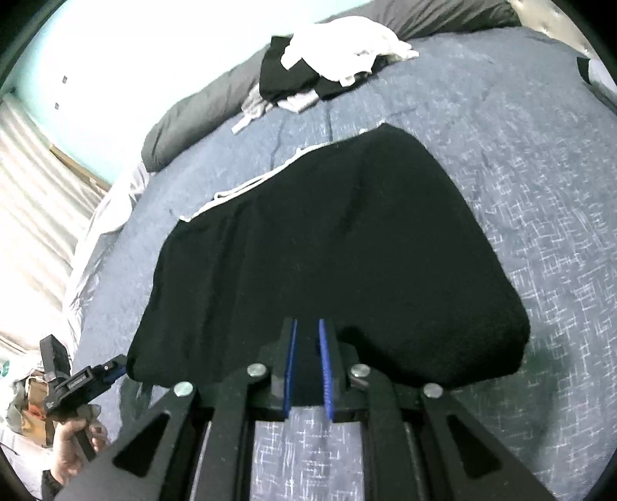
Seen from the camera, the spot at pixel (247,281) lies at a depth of 9.4 inches.
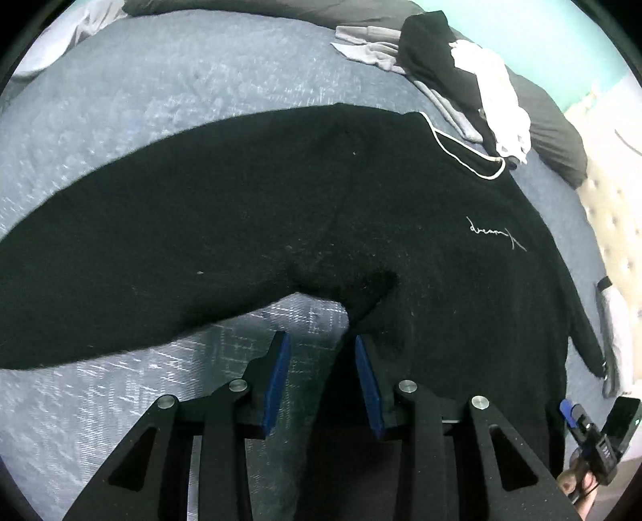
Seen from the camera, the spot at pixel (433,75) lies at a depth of 13.8 inches.
